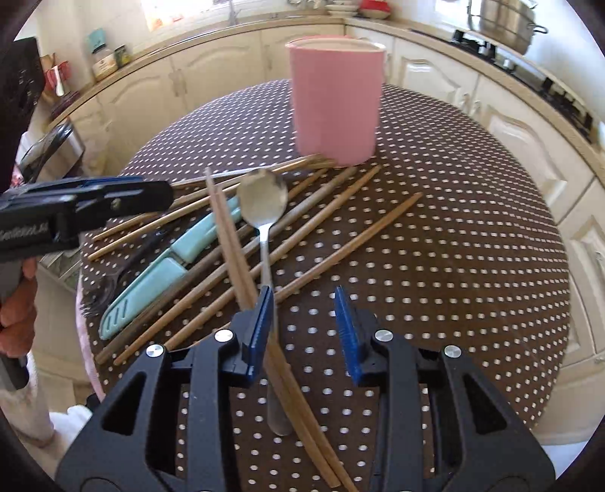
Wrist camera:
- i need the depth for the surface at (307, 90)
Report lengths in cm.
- 17.3 centimeters
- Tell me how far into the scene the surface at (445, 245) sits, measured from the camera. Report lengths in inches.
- 6.5 inches
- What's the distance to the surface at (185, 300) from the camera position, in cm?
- 14.5 centimeters
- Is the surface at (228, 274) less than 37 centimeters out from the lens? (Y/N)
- Y
